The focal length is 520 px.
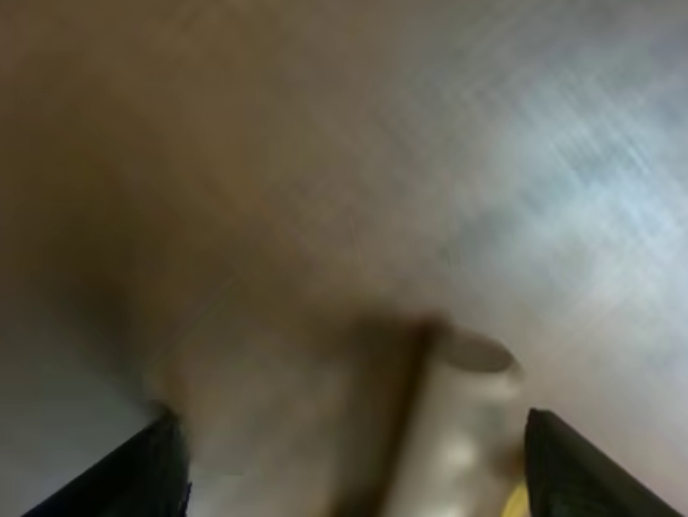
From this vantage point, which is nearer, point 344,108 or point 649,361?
point 344,108

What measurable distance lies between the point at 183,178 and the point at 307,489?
6.9 cm

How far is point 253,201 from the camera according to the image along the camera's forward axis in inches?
3.33

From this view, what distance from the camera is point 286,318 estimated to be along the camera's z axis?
0.093 m

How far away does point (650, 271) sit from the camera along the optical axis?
0.354 feet

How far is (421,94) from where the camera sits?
0.276 feet

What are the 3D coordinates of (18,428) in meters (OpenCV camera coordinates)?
(-0.057, 0.030, 0.090)

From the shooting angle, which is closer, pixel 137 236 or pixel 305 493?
pixel 137 236

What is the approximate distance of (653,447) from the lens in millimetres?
128

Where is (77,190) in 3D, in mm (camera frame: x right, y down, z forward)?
(-41, -10, 78)

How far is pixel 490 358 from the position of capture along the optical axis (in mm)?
107

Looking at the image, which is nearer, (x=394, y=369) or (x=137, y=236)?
(x=137, y=236)

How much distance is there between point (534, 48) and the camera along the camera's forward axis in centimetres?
8.5

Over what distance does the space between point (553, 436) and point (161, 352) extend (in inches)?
2.64

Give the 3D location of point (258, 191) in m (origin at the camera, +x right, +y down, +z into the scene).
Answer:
(-0.014, -0.011, 0.084)

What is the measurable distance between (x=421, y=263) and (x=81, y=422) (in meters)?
0.068

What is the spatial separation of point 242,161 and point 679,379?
0.113 meters

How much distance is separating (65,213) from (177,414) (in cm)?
4.1

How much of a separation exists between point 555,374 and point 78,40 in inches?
4.27

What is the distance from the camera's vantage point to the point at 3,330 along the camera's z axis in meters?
0.083

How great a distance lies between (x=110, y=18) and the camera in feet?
0.232
